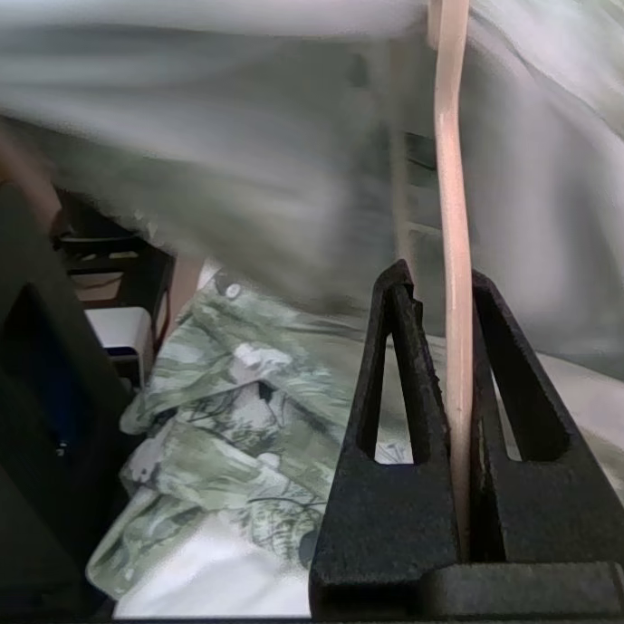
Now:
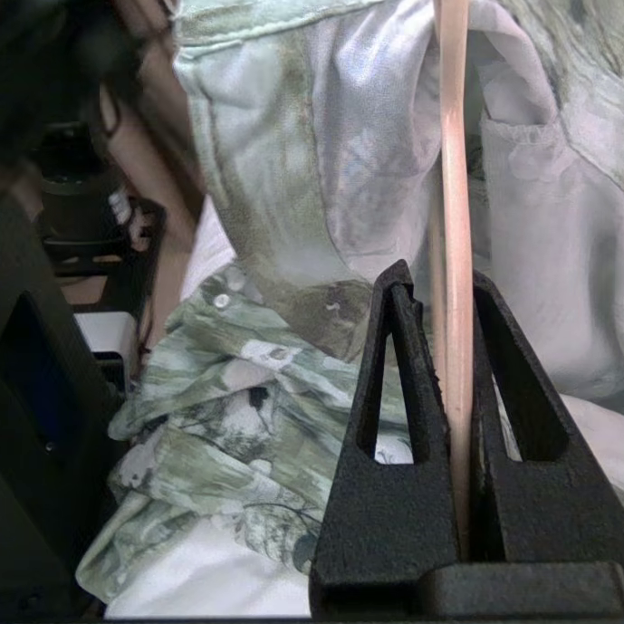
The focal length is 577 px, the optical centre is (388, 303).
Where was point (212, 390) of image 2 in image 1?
[220, 383]
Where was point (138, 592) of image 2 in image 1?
[145, 589]
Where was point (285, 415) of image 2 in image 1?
[295, 407]
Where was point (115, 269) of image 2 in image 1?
[131, 265]
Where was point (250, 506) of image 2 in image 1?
[256, 501]
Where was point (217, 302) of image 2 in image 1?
[229, 292]
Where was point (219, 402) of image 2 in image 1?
[229, 395]
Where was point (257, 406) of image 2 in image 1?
[266, 398]
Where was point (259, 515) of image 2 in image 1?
[265, 510]
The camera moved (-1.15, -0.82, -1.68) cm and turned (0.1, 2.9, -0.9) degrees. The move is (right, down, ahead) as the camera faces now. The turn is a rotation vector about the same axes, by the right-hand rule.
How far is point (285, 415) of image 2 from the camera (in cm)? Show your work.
In image 1: (295, 407)
Lens distortion: small
Without the rotation = (295, 407) rotated by (-0.1, -2.9, 0.9) degrees = (263, 407)
Parallax in x = 263 − 285 = -22 px
Pixels from centre = 263 − 388 = -125 px
Depth = (focal length × move right − pixels from centre × move ahead) ÷ parallax = (577 × (-1.15) − (-125) × (-1.68)) ÷ (-22) = (-663.55 − 210) ÷ (-22) = -873.55 ÷ (-22) = 39.7 cm
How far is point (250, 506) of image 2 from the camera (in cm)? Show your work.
In image 1: (256, 501)
Lens distortion: small
Without the rotation = (256, 501) rotated by (-0.1, -2.9, 0.9) degrees = (222, 502)
Parallax in x = 222 − 250 = -28 px
Pixels from centre = 222 − 388 = -166 px
Depth = (focal length × move right − pixels from centre × move ahead) ÷ parallax = (577 × (-1.15) − (-166) × (-1.68)) ÷ (-28) = (-663.55 − 278.88) ÷ (-28) = -942.43 ÷ (-28) = 33.7 cm
